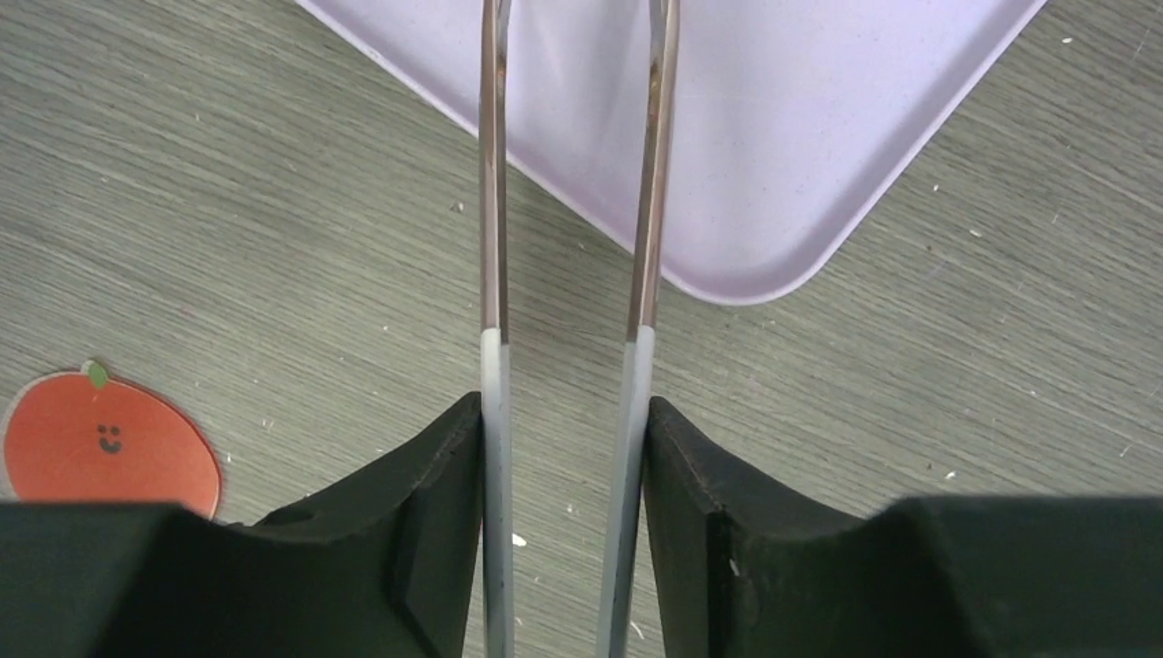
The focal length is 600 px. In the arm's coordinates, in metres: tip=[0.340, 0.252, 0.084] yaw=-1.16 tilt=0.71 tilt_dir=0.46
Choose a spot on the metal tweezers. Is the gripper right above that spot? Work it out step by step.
Metal tweezers: at (498, 490)
Going straight down, the gripper lands at: (572, 353)
Offset right in the picture ≈ -0.013 m
Offset up in the picture ≈ -0.013 m
Picture right, in the arm's axes = (cos(yaw), sin(yaw)) = (cos(-1.16), sin(-1.16)) = (0.399, -0.917)
Picture up, in the arm's axes = (-sin(yaw), cos(yaw)) = (0.917, 0.399)
Move = offset right · picture right + offset up · picture up = -0.013 · (0.399, -0.917) + (-0.013) · (0.917, 0.399) = (-0.017, 0.007) m
Goal = tip + move = (0.340, 0.252) + (-0.017, 0.007) = (0.323, 0.259) m
Length of the move = √((-0.017)² + 0.007²) = 0.018 m
Lined up (within 0.02 m)? 0.018 < 0.02, so yes
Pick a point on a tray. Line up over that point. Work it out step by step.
Tray: at (826, 82)
Going straight down, the gripper lands at: (572, 353)
Offset right in the picture ≈ 0.083 m
Offset up in the picture ≈ 0.093 m
Picture right, in the arm's axes = (cos(yaw), sin(yaw)) = (cos(-1.16), sin(-1.16)) = (0.399, -0.917)
Picture up, in the arm's axes = (-sin(yaw), cos(yaw)) = (0.917, 0.399)
Move = offset right · picture right + offset up · picture up = 0.083 · (0.399, -0.917) + 0.093 · (0.917, 0.399) = (0.118, -0.039) m
Goal = tip + move = (0.340, 0.252) + (0.118, -0.039) = (0.458, 0.213) m
Length of the move = √(0.118² + (-0.039)²) = 0.124 m
Lined up before moving (within 0.02 m)? 0.124 ≥ 0.02, so no
